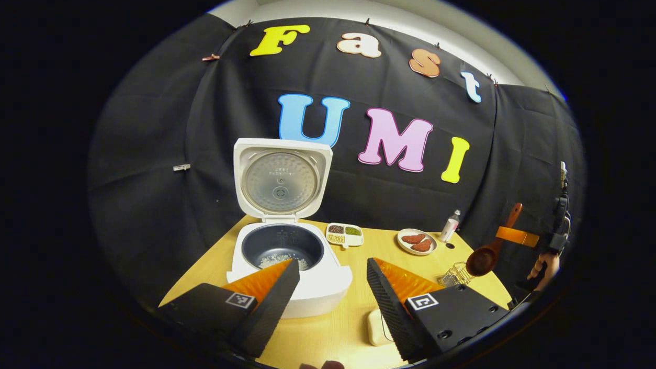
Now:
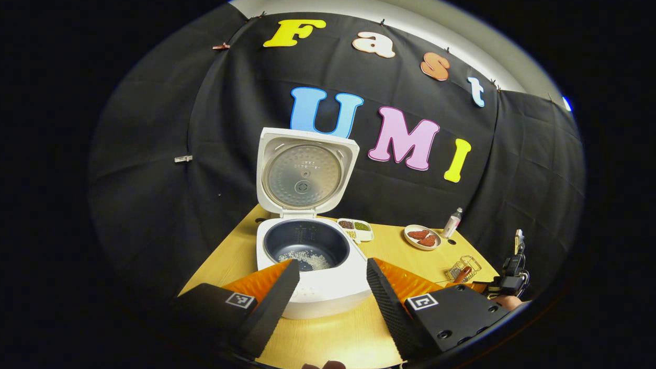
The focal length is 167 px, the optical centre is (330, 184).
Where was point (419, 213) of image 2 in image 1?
[417, 217]
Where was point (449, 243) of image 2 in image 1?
[447, 247]
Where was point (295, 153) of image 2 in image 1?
[268, 161]
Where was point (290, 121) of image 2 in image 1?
[278, 128]
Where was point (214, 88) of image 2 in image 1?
[207, 99]
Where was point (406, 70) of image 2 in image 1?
[394, 69]
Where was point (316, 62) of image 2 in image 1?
[302, 67]
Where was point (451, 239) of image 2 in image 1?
[450, 243]
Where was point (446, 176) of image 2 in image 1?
[444, 177]
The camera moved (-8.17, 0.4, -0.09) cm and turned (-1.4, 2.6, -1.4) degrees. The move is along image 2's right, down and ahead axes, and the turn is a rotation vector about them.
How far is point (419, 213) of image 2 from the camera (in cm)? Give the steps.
In image 1: (417, 217)
Lens distortion: too large to triangulate
Estimated depth: about 88.3 cm
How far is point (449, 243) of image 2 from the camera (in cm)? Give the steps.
In image 1: (447, 247)
Lens distortion: too large to triangulate
Estimated depth: about 65.5 cm
